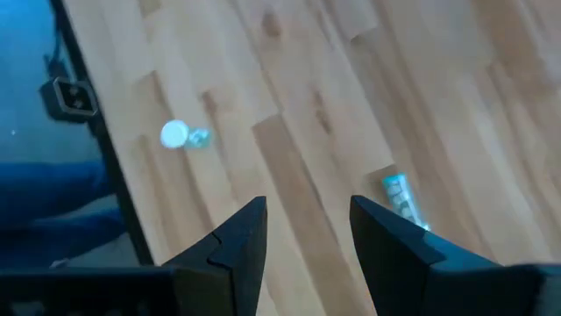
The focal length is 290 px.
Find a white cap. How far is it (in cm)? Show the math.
Pixel: (173, 135)
Endpoints: (160, 133), (188, 133)
Apparent size = 188 − 160 = 28 px
True size ≈ 2.8 cm
Depth = focal length × true size / apparent size = 290 × 2.8 / 28 = 29.0 cm
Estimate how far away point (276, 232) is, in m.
0.326
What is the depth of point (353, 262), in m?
0.309
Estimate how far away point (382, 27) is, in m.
0.306
